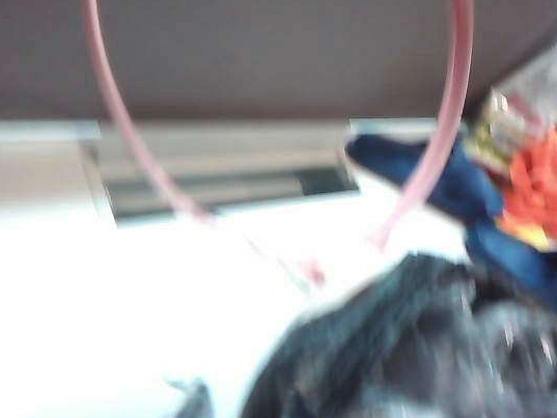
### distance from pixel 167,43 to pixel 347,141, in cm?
36.4

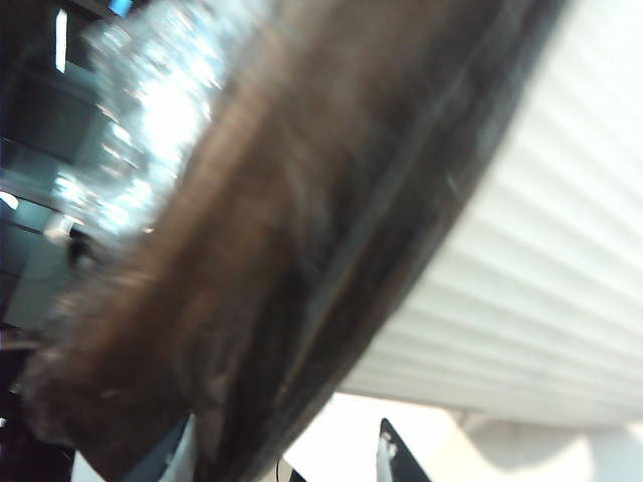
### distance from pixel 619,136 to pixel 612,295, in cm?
4.8

